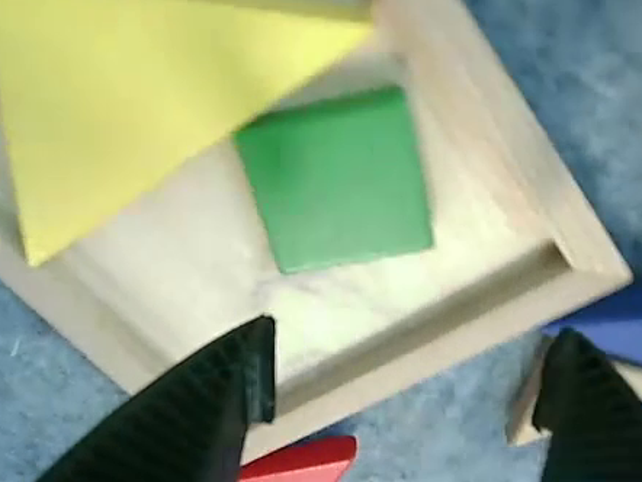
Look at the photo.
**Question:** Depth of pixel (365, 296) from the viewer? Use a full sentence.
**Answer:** Seen from the camera, pixel (365, 296) lies at a depth of 15.9 centimeters.

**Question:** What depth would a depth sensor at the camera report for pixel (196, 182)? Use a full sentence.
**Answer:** Pixel (196, 182) appears at a camera distance of 14.5 centimeters.

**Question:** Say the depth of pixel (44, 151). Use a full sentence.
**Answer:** The range from the camera to pixel (44, 151) is 12.9 centimeters.

